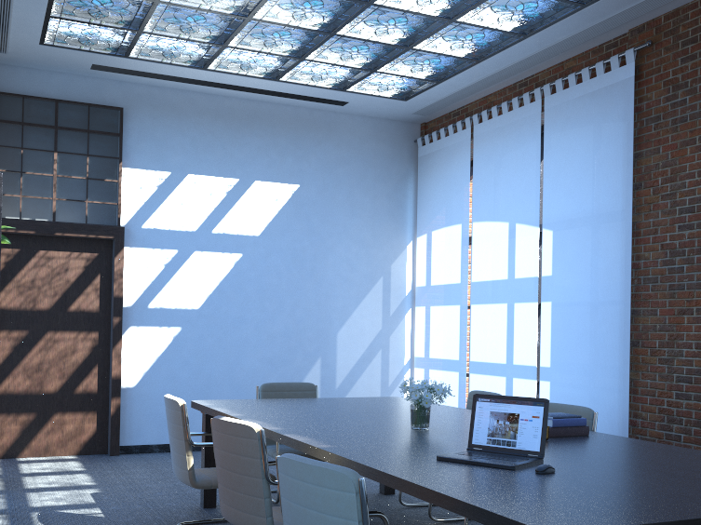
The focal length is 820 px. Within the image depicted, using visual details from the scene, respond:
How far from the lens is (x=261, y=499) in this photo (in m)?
3.93

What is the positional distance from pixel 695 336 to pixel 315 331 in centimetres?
469

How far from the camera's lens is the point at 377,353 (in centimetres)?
1009

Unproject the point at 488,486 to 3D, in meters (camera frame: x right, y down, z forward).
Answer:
(0.51, 0.83, 3.00)

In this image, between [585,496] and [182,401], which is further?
[182,401]

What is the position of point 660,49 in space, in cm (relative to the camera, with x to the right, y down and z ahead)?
(253, -173, 681)

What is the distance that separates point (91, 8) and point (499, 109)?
4226 millimetres

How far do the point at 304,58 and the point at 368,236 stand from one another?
8.73ft

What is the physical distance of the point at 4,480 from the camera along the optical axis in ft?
23.6

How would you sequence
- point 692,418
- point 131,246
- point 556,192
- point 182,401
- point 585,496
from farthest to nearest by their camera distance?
1. point 131,246
2. point 556,192
3. point 692,418
4. point 182,401
5. point 585,496

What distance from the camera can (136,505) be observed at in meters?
6.25

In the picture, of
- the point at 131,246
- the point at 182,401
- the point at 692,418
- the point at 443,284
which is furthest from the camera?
the point at 443,284

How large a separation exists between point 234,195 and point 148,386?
235 cm

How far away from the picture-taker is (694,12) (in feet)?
21.3

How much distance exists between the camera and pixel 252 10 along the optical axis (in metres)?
7.02

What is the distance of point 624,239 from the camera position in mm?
6929

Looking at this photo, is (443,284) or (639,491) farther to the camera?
(443,284)

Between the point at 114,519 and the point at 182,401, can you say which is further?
the point at 114,519

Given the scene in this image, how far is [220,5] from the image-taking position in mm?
6937

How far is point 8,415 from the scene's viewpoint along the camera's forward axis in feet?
27.6

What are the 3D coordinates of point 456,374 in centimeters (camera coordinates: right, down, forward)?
(120, 127, 924)

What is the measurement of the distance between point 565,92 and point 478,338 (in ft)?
8.88

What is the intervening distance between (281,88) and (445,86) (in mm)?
1782
